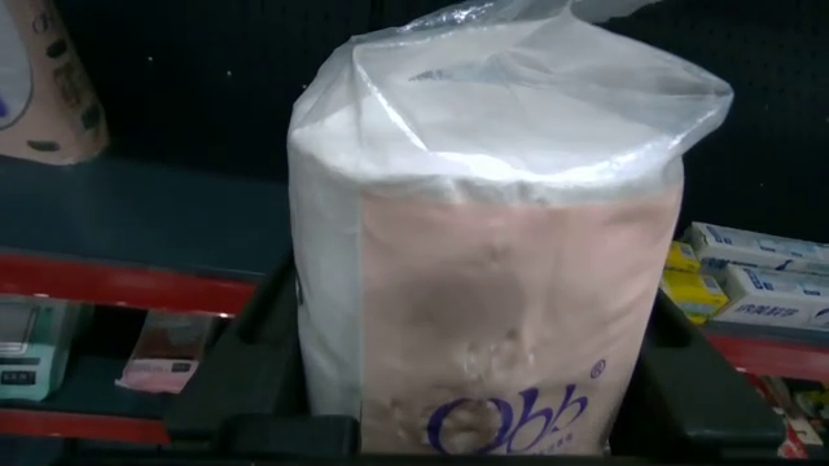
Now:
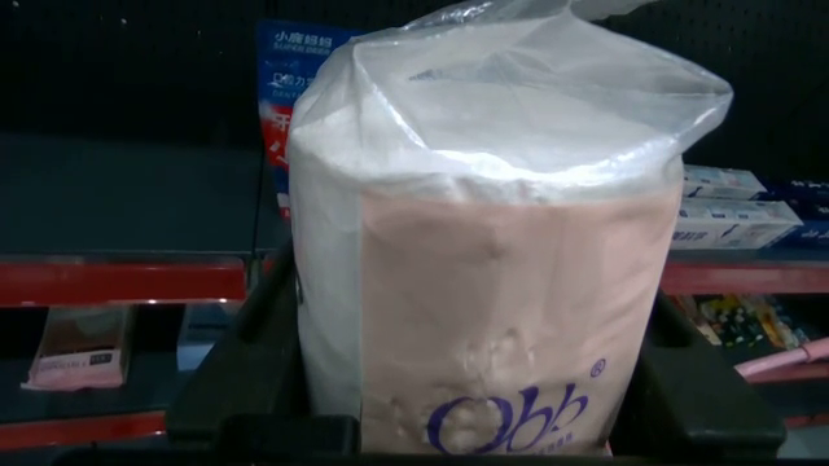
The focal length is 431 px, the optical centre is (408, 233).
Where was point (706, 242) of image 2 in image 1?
[797, 320]
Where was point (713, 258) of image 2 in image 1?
[805, 338]
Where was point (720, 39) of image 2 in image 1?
[818, 109]
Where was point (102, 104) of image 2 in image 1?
[221, 143]
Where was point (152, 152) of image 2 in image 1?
[256, 186]
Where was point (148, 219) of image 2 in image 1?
[247, 243]
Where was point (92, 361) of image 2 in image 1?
[174, 369]
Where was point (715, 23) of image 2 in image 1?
[811, 94]
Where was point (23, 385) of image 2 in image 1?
[117, 381]
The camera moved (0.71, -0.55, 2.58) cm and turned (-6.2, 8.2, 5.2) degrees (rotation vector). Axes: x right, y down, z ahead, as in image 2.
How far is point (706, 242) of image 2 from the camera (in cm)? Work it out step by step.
In image 1: (797, 320)
Lens distortion: small
Without the rotation = (797, 320) rotated by (6.2, -8.2, -5.2) degrees = (697, 237)
Parallax in x = 697 - 706 = -9 px, too small to triangulate
Depth: about 49.9 cm
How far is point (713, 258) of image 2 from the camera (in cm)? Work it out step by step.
In image 1: (805, 338)
Lens distortion: small
Without the rotation = (805, 338) rotated by (6.2, -8.2, -5.2) degrees = (704, 252)
Parallax in x = 704 - 713 = -9 px, too small to triangulate
Depth: about 50.9 cm
